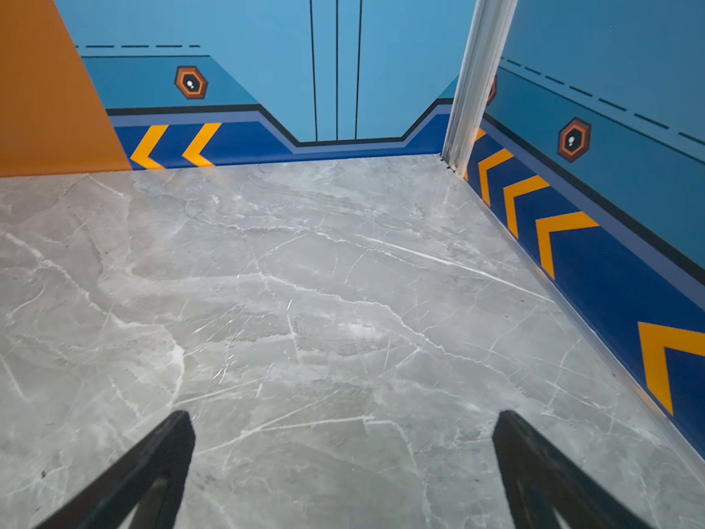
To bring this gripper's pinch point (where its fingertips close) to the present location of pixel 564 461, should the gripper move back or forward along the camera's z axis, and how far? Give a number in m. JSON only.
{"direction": "back", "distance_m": 0.023}

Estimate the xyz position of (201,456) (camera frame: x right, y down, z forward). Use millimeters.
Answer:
(-106, 125, 210)

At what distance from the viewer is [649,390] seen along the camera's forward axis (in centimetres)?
29.9

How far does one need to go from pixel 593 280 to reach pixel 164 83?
0.629 m

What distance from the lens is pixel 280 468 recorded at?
20.7 centimetres

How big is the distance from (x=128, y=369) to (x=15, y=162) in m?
0.476

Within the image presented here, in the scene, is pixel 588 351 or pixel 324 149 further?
pixel 324 149

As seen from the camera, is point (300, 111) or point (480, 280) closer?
point (480, 280)

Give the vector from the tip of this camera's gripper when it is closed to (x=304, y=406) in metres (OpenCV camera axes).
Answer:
(-0.035, 0.056, 0.140)

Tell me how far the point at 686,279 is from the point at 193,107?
2.069ft

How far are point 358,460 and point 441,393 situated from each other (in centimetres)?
8.3

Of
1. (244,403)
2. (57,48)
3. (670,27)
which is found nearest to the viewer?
(244,403)

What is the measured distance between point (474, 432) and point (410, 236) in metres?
0.217

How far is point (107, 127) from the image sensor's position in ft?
1.498

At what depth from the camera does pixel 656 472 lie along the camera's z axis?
216 mm

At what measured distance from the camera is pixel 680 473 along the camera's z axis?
216 mm

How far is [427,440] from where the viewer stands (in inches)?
8.80

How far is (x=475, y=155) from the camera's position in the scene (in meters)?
0.541

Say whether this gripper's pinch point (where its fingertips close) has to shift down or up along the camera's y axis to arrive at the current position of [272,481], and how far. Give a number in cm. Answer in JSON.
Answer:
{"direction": "down", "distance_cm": 8.8}

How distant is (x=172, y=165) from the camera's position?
511 millimetres

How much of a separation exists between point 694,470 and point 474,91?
496 millimetres

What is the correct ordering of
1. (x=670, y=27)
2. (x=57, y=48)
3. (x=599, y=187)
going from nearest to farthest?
(x=670, y=27) → (x=599, y=187) → (x=57, y=48)

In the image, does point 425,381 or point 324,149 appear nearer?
point 425,381

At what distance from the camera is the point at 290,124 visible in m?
0.510

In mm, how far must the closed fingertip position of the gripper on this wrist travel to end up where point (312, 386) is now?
161

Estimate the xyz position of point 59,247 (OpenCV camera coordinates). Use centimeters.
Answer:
(-34.5, -1.9, 34.3)

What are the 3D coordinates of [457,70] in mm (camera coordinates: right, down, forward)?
(180, -312, 502)
